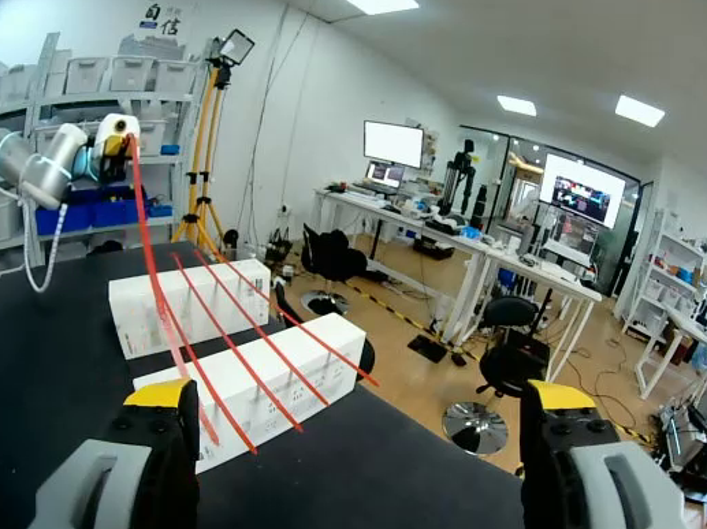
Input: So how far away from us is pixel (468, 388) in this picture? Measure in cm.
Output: approximately 151.9 cm
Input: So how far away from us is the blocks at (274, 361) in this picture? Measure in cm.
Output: approximately 28.2 cm
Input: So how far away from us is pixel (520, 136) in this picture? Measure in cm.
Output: approximately 451.6 cm
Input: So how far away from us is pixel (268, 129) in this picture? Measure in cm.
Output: approximately 252.5 cm
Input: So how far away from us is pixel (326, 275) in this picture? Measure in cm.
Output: approximately 193.1 cm
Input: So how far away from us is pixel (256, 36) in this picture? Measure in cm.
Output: approximately 192.9 cm
